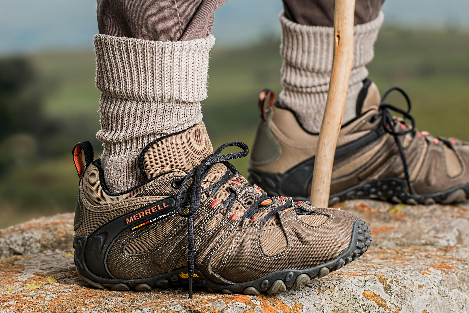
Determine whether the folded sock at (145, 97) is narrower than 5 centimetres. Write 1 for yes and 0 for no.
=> 0
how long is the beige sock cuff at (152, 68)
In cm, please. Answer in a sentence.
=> The estimated length of the beige sock cuff at (152, 68) is 11.0 centimetres.
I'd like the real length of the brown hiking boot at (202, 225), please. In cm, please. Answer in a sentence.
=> Measured along its longest side, the brown hiking boot at (202, 225) is about 29.4 centimetres.
